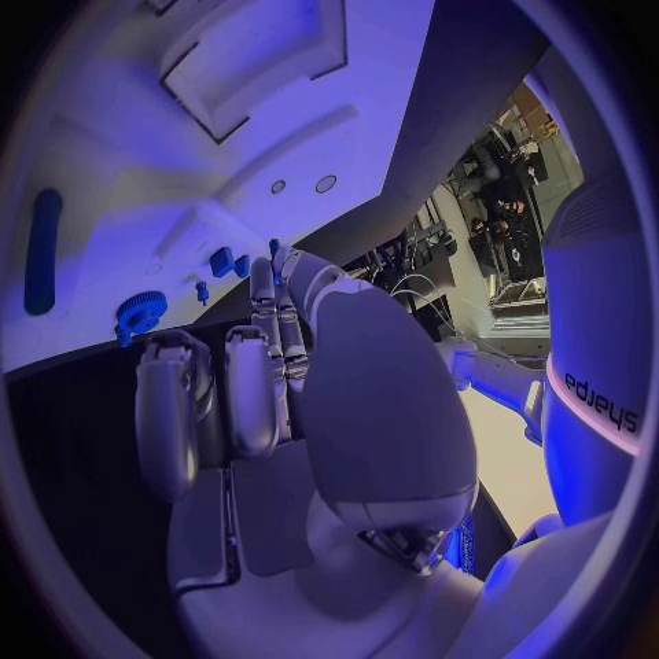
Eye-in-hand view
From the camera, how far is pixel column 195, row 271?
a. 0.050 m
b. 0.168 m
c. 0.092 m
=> b
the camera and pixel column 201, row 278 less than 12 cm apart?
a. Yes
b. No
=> b
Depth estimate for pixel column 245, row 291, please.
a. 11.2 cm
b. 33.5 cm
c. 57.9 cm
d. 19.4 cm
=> b
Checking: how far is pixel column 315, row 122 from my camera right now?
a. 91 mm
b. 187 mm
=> a
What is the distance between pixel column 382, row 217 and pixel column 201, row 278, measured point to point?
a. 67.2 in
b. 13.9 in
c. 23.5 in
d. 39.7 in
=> b
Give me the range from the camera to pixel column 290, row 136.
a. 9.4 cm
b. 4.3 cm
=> a
